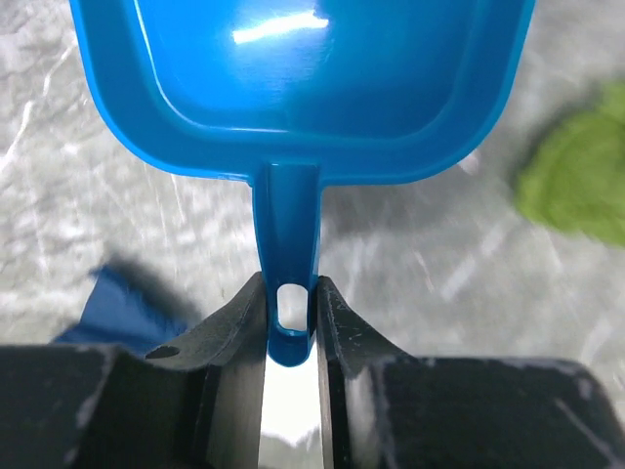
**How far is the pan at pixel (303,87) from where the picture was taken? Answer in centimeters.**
12.1

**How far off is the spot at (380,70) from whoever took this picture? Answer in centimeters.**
11.7

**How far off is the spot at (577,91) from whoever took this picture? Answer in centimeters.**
13.2

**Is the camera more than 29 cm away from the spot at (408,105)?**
Nope.

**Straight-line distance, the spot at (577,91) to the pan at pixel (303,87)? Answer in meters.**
0.096

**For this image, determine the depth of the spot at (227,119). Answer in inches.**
5.0

